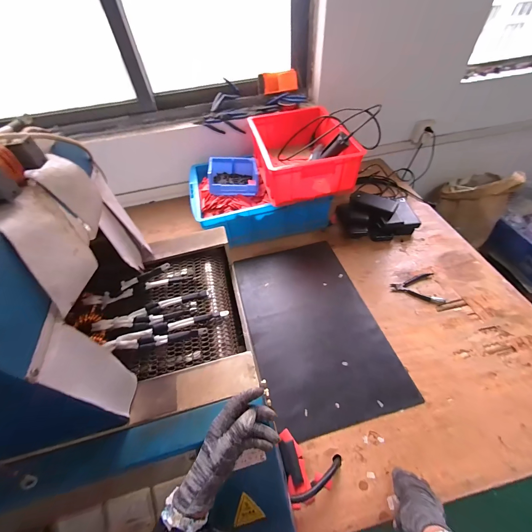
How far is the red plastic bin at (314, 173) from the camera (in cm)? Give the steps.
Edge pixels: (257, 164), (360, 144)
Physical span ~ 37.6 cm
Apparent span = sqrt((360 - 257)**2 + (164 - 144)**2) = 105 px
Focal length ~ 260 px
Depth = focal length * physical span / apparent span = 260 * 37.6 / 105 = 93.1 cm
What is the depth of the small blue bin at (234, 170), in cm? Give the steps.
Edge pixels: (207, 176), (258, 176)
Physical span ~ 19.3 cm
Apparent span = 258 - 207 = 51 px
Depth = focal length * physical span / apparent span = 260 * 19.3 / 51 = 98.4 cm
